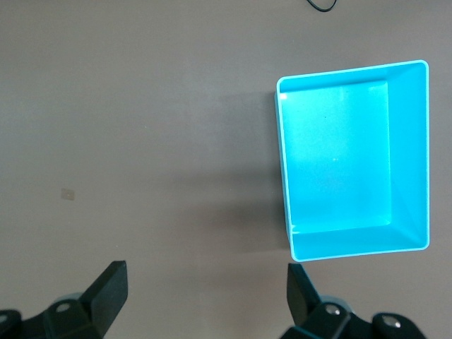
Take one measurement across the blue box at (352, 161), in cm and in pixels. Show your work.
Actual size ≈ 24.5 cm
Edges: (281, 168), (428, 155)
Size in pixels = √((428 − 281)² + (168 − 155)²) = 148 px
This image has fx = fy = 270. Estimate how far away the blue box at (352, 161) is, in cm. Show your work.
Distance = focal length × actual size / size in pixels = 270 × 24.5 / 148 = 44.7 cm
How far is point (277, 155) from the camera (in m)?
0.557
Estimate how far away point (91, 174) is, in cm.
57.5
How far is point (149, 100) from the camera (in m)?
0.550
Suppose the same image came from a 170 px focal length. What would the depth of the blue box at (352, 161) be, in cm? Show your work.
Distance = focal length × actual size / size in pixels = 170 × 24.5 / 148 = 28.1 cm
